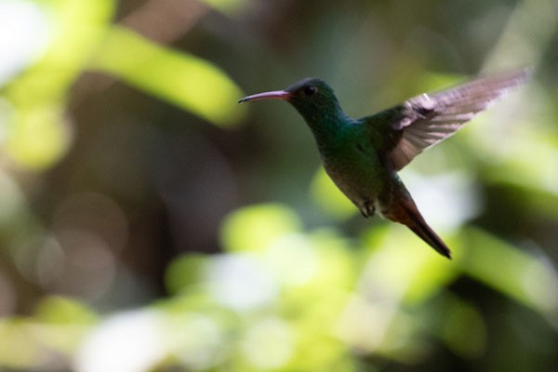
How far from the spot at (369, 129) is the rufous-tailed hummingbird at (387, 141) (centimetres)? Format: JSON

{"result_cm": 0.8}

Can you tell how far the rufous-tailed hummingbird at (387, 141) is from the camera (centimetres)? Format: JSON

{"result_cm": 44.8}

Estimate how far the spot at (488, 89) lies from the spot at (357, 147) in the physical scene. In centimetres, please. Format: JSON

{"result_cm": 5.4}

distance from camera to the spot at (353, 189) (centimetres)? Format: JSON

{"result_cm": 41.8}

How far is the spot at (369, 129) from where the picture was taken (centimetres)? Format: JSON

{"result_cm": 44.9}

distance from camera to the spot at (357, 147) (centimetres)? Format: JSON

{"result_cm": 43.9}

